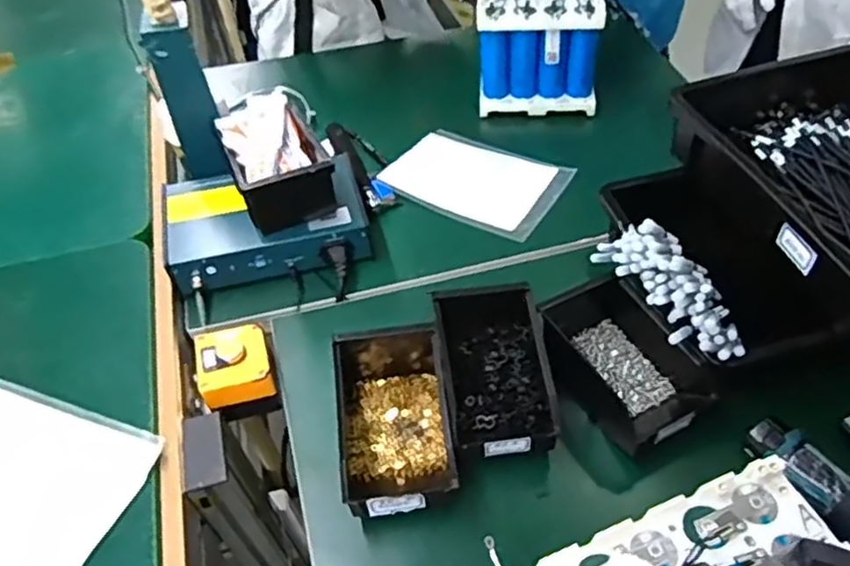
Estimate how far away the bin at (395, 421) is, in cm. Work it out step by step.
Edge pixels: (394, 330), (415, 508)
Physical size ~ 17.3 cm
Size in pixels = sqrt((415 - 394)**2 + (508 - 330)**2) = 179 px
Focal length ~ 680 px
Distance = focal length * physical size / size in pixels = 680 * 17.3 / 179 = 65.7 cm
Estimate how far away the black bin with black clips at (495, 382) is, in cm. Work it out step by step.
Edge pixels: (486, 288), (512, 454)
Physical size ~ 16.8 cm
Size in pixels = sqrt((512 - 486)**2 + (454 - 288)**2) = 168 px
Distance = focal length * physical size / size in pixels = 680 * 16.8 / 168 = 68.0 cm
